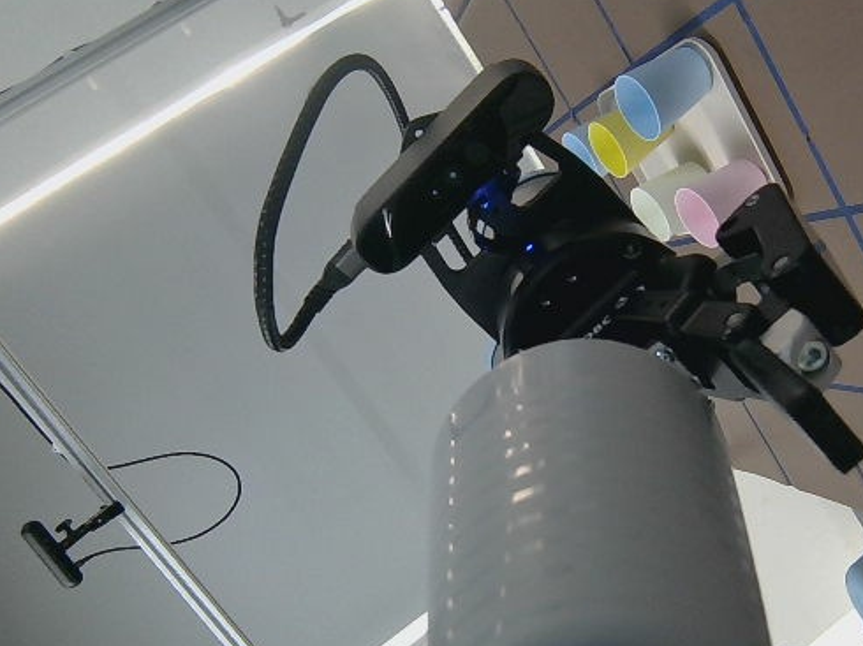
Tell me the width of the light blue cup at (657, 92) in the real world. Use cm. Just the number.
7
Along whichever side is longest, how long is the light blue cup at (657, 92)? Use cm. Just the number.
10
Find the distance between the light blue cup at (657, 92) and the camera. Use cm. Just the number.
85
